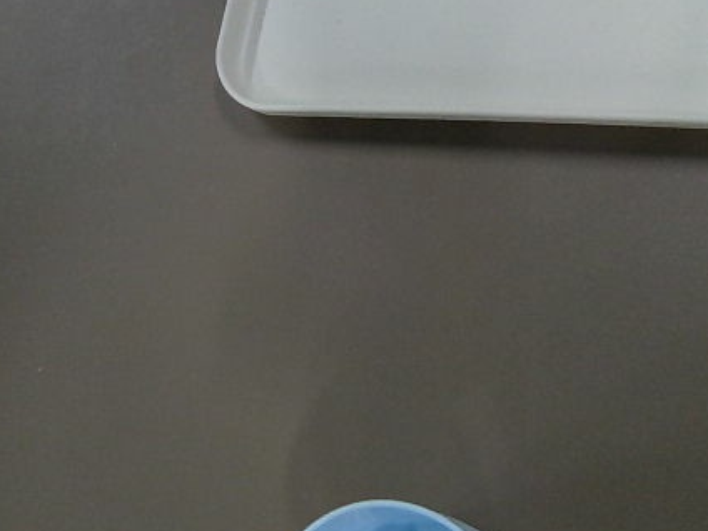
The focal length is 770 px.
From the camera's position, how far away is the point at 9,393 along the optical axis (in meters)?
0.372

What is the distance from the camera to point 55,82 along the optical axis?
1.353ft

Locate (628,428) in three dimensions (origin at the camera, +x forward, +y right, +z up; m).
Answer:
(0.281, 0.100, -0.059)

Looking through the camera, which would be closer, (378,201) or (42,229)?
(378,201)

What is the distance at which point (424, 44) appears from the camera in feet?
1.134

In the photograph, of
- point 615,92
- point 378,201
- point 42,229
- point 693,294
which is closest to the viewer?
point 693,294

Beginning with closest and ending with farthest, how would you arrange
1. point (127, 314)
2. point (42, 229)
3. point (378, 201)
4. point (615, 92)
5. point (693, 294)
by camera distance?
point (693, 294)
point (615, 92)
point (378, 201)
point (127, 314)
point (42, 229)

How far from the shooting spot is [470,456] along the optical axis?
29.7cm

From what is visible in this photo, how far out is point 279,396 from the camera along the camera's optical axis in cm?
32.8

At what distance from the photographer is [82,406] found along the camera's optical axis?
1.173ft

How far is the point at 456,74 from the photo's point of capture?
13.26 inches

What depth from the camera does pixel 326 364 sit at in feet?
1.065

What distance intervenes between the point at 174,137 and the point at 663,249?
0.230m

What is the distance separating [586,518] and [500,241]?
11.0cm

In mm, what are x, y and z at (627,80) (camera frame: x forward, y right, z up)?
(312, 111, 75)

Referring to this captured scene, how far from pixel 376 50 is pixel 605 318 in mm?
157

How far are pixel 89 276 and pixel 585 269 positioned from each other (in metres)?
0.230

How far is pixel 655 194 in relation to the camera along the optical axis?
29.8 cm

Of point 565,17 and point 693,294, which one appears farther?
point 565,17

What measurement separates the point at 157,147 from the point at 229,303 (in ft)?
0.301

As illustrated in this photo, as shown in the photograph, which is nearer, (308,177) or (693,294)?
(693,294)

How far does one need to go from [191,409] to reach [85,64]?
19.7 cm

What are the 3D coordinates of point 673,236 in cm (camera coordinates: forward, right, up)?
(29.3, 12.2, 1.1)
